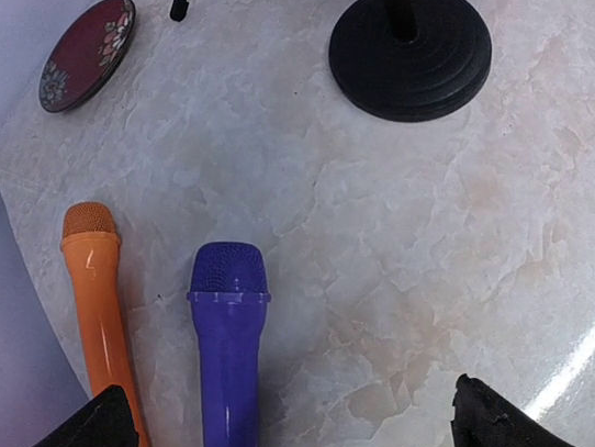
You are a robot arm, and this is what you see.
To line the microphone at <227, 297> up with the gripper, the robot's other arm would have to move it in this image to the right.
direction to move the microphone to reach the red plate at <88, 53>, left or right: left
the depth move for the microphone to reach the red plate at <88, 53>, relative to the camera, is farther
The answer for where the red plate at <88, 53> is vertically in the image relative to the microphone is up.
